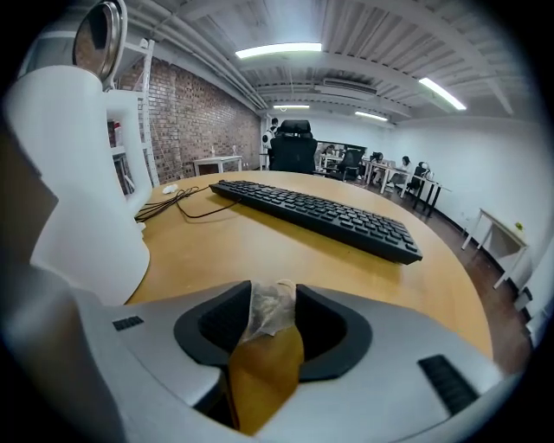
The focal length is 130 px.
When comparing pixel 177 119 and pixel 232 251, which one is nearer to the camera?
pixel 232 251

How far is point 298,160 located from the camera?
1415 millimetres

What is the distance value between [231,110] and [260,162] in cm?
302.0

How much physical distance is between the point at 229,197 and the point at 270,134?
9.794 ft

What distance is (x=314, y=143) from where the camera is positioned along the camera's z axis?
131.2 centimetres

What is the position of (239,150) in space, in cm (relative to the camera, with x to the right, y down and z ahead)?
(-105.7, -213.3, 356.5)

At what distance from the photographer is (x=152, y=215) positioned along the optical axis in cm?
23.4

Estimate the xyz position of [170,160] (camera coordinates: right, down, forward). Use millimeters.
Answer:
(-1493, -871, 1478)

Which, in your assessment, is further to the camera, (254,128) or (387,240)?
(254,128)

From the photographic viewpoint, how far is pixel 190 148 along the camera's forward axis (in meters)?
1.795

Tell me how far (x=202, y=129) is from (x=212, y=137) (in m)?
0.322

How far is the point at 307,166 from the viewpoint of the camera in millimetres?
1416

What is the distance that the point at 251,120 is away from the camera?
12.944ft

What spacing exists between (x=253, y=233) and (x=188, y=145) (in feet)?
7.977

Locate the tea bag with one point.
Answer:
[270, 307]

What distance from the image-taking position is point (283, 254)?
0.154 metres

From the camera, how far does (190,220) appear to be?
0.222m

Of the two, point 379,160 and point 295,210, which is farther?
point 379,160
